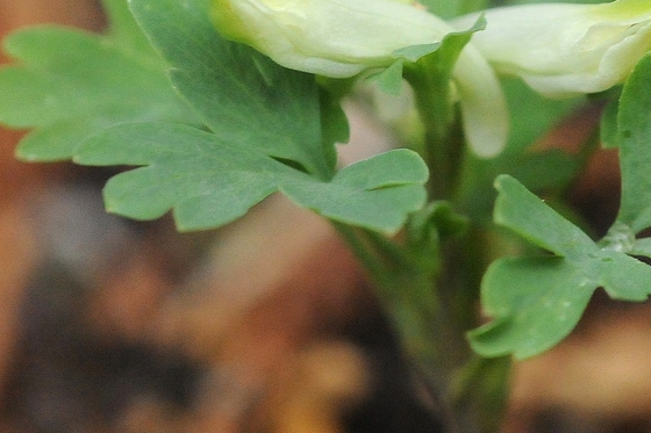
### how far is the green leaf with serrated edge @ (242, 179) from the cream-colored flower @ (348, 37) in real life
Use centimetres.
1.4 centimetres.

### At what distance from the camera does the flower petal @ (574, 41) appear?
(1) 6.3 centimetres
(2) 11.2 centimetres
(2) 11.2 centimetres

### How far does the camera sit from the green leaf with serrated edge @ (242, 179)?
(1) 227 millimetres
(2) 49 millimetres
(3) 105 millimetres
(3) 105 millimetres

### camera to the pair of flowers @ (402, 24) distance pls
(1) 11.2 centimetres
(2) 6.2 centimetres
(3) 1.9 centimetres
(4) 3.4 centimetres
(1) 11.2 centimetres

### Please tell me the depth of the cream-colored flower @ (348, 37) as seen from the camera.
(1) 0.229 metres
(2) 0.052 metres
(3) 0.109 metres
(3) 0.109 metres

